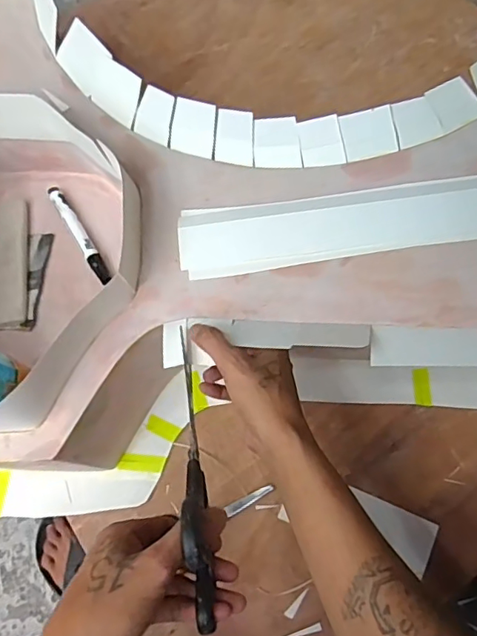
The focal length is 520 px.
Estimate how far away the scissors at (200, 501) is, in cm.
39.3
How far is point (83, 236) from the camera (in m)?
0.581
